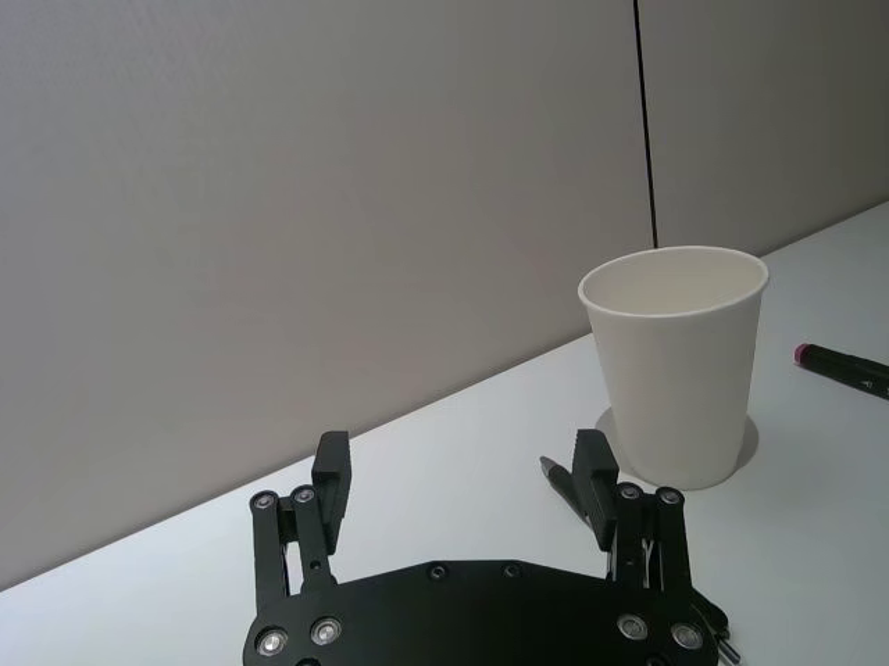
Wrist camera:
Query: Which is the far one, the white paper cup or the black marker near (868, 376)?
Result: black marker
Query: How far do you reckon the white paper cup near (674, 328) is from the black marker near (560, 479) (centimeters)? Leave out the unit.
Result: 11.7
